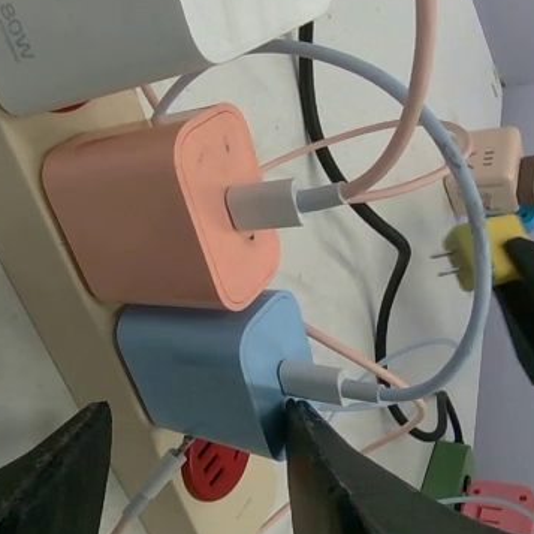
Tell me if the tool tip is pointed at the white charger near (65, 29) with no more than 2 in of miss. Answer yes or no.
No

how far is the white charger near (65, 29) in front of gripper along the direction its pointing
2.6 cm

